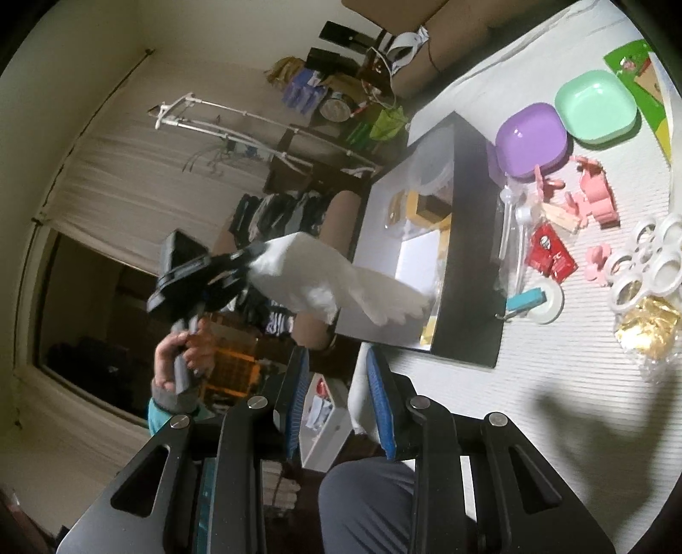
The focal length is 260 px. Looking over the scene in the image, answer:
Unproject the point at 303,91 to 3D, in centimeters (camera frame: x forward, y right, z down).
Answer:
(158.1, -22.7, -142.4)

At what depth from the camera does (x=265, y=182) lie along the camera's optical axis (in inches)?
60.93

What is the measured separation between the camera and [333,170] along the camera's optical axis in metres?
1.11

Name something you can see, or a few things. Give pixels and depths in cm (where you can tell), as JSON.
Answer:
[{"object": "green dish", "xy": [597, 107]}, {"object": "purple dish", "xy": [533, 141], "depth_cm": 25.4}, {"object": "gold-foil bag", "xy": [648, 328]}, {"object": "container", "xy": [473, 256], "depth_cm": 25.4}, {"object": "red packet", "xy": [552, 256], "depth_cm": 21.4}, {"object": "white ribbed table cover", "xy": [554, 384]}]

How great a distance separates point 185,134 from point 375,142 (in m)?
1.33

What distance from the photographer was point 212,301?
349 mm

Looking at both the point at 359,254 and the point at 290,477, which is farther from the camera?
the point at 290,477

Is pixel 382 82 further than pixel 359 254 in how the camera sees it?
Yes

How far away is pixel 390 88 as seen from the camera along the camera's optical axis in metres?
1.04

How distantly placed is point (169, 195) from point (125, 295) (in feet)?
6.48

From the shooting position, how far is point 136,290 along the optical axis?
8.380 feet

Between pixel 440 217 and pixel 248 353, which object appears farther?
pixel 248 353

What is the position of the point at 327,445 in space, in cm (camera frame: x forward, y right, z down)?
(84.0, -2.4, 60.7)

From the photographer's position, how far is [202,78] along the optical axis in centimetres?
146.1

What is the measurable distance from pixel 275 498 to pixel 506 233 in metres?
2.06

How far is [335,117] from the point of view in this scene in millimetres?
1684

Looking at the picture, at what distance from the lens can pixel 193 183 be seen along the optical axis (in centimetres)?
145.1

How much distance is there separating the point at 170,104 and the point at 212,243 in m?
1.24
